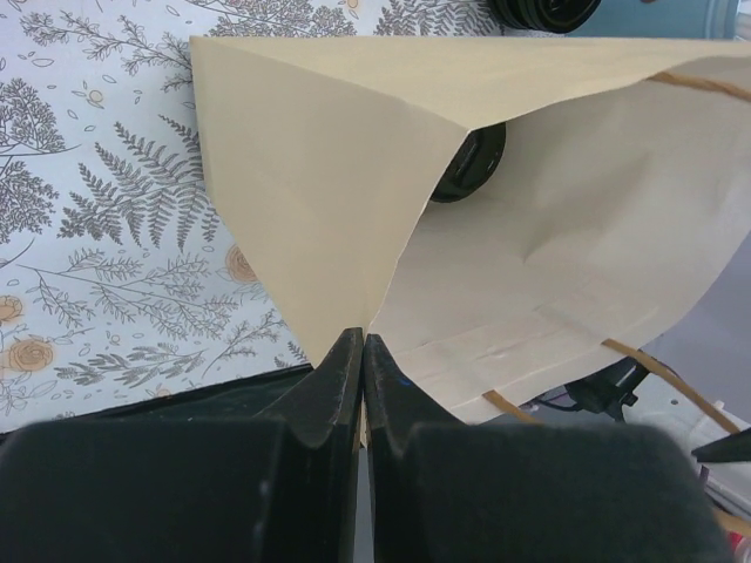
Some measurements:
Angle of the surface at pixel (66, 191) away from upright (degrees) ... 90 degrees
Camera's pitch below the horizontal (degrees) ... 53 degrees
